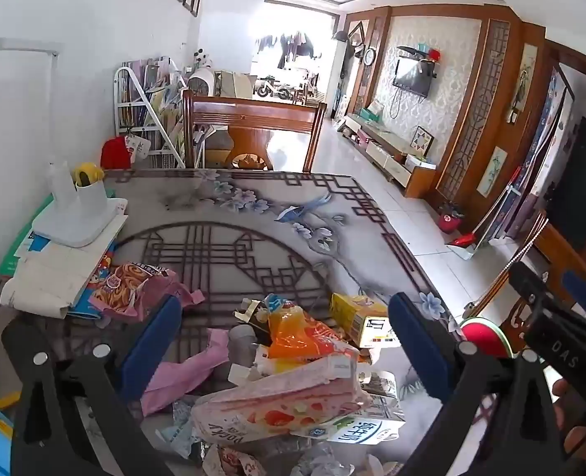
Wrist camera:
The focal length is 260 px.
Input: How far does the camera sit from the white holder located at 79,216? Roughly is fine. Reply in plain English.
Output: Looking through the camera, the white holder located at 79,216 is about 14 inches away.
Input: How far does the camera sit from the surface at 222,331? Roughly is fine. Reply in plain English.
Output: Looking through the camera, the surface at 222,331 is about 11 inches away.
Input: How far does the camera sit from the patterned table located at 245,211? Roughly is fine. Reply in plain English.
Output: Looking through the camera, the patterned table located at 245,211 is about 21 inches away.
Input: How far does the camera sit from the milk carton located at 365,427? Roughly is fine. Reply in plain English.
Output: Looking through the camera, the milk carton located at 365,427 is about 7 inches away.
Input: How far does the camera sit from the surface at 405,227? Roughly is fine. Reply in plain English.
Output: Looking through the camera, the surface at 405,227 is about 81 inches away.
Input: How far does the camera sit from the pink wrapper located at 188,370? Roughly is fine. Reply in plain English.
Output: Looking through the camera, the pink wrapper located at 188,370 is about 9 inches away.
